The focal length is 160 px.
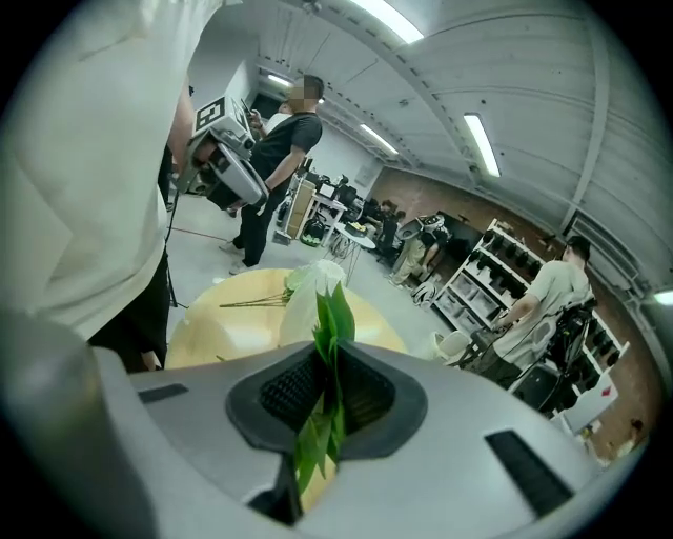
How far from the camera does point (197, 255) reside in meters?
1.23

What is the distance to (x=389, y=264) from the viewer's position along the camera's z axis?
3.73 meters

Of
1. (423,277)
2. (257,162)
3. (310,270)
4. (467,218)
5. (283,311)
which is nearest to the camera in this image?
(310,270)

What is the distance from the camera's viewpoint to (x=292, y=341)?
24.6cm

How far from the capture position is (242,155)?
21.6cm

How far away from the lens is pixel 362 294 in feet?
6.85

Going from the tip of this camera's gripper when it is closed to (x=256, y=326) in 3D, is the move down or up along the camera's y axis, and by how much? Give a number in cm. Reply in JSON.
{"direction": "down", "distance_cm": 8.1}

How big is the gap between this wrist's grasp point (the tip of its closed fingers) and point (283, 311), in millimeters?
305

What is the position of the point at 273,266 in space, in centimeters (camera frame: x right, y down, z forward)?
(-67.5, 2.9, 171.3)

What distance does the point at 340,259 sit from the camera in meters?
2.66

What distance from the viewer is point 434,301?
2.69m

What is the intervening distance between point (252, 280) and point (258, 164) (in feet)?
3.07

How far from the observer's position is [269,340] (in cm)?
29.8

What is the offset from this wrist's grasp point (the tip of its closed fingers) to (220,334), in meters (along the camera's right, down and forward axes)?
(-0.213, 0.082, 0.147)

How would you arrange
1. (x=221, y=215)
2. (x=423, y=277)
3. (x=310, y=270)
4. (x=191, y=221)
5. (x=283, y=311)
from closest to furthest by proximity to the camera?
(x=310, y=270)
(x=283, y=311)
(x=191, y=221)
(x=221, y=215)
(x=423, y=277)

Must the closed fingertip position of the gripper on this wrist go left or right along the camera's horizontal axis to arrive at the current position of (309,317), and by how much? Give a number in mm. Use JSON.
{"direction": "left", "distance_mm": 28}

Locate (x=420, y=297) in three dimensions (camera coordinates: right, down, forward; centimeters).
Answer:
(150.0, 58.0, 255.2)

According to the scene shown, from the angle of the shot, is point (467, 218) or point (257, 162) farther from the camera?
point (467, 218)

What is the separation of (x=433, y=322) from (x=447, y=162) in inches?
142.99

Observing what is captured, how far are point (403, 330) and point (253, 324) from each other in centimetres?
196.2

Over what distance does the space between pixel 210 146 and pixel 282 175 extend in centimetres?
78.5

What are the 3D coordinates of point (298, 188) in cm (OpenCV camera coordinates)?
(-49.1, -102.3, 201.3)

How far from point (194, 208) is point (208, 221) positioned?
0.47 metres

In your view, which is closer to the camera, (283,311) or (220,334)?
(220,334)

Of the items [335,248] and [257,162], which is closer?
[257,162]

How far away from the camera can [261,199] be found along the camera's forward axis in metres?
0.20

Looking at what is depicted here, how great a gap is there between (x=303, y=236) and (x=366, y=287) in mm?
1261
